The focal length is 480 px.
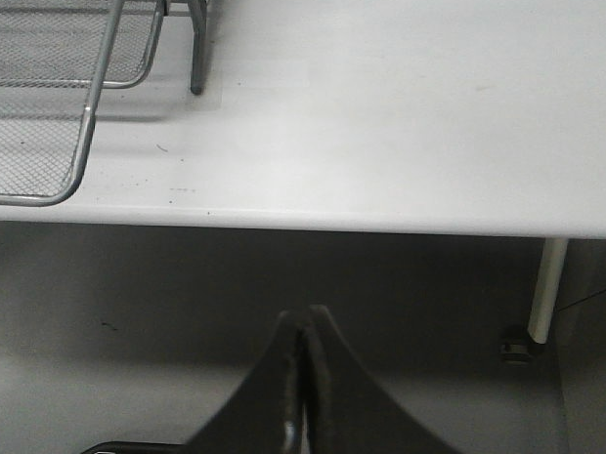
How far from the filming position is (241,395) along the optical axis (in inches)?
3.02

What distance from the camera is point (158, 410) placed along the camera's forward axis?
99.6 cm

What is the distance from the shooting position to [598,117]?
394 millimetres

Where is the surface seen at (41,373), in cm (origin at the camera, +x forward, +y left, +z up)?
(103.5, 55.6, -31.1)

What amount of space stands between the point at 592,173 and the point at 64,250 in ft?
3.559

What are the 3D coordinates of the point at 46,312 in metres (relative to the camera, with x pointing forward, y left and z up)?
(1.079, 0.570, -0.191)

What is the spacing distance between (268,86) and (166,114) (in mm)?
91

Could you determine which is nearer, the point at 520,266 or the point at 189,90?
the point at 189,90

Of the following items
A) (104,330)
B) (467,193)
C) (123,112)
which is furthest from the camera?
(104,330)

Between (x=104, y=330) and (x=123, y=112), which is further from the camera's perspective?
(x=104, y=330)

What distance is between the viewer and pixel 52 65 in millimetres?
427

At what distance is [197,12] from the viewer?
405 millimetres

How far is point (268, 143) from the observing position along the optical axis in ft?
1.304

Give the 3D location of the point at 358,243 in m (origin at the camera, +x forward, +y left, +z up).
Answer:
(1.095, -0.126, -0.038)

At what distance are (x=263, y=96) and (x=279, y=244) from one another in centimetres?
68.6

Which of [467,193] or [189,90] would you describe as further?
[189,90]

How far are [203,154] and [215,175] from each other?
0.072 feet

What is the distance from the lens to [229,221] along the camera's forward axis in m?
0.379

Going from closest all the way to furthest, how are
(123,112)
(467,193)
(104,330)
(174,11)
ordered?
(467,193), (123,112), (174,11), (104,330)

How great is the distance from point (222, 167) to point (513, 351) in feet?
2.784

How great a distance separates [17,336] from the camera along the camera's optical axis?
1065 mm

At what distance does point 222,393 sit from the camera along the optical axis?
1003mm

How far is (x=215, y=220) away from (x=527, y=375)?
0.863 m
